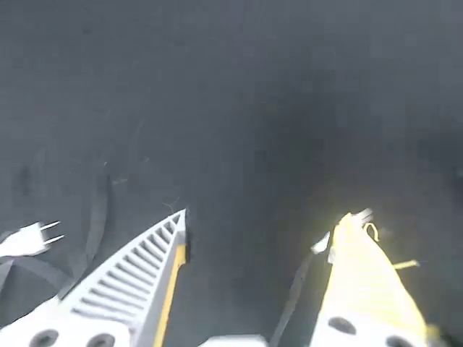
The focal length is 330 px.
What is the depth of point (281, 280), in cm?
29.6
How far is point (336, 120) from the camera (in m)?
0.326
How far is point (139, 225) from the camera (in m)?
0.296
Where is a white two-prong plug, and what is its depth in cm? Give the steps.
Position in the image: (29, 238)
Opposite edges: (25, 226), (35, 255)
Apparent size = sqrt((35 - 25)^2 + (255 - 226)^2) = 31 px
True size ≈ 2.7 cm
Distance = focal length * true size / apparent size = 330 * 2.7 / 31 = 28.7 cm
